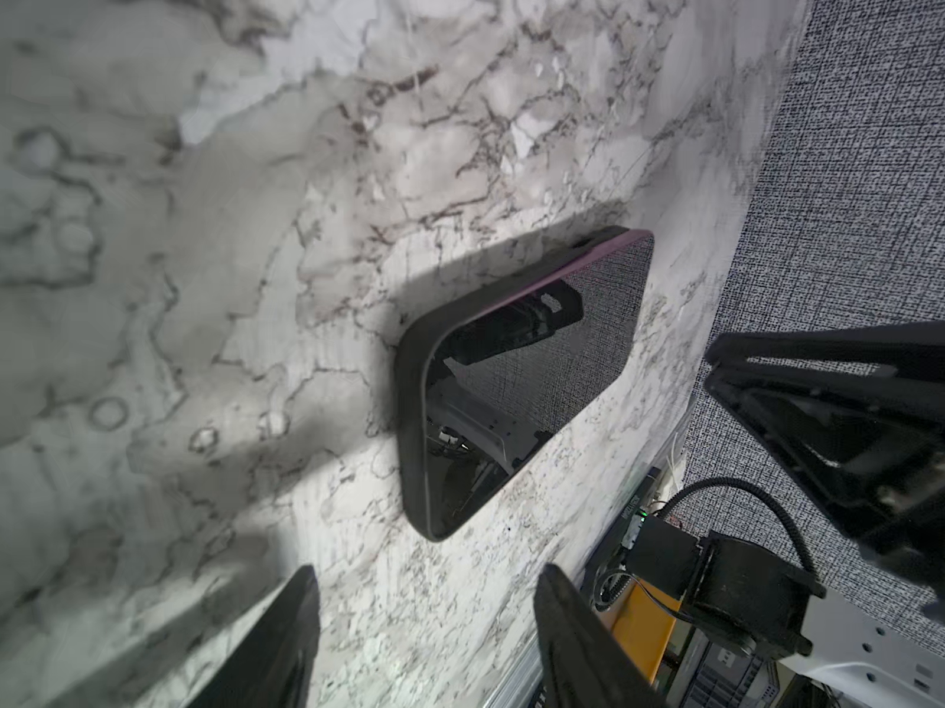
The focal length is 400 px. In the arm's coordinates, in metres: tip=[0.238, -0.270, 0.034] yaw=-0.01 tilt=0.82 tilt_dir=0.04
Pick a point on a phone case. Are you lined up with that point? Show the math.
Phone case: at (410, 429)
Spot straight below the gripper: (348, 527)
Gap right in the picture ≈ 0.019 m
Gap up in the picture ≈ 0.023 m
Picture right, in the arm's axes = (cos(yaw), sin(yaw)) = (cos(-0.01), sin(-0.01)) = (1.000, -0.010)
Picture up, in the arm's axes = (-sin(yaw), cos(yaw)) = (0.010, 1.000)
Move = gap right × picture right + gap up × picture up = 0.019 × (1.000, -0.010) + 0.023 × (0.010, 1.000) = (0.019, 0.023) m
Target = tip + move = (0.238, -0.270) + (0.019, 0.023) = (0.257, -0.247) m
Length of the move = √(0.019² + 0.023²) = 0.030 m
Lined up (within 0.02 m)? 0.030 ≥ 0.02, so no
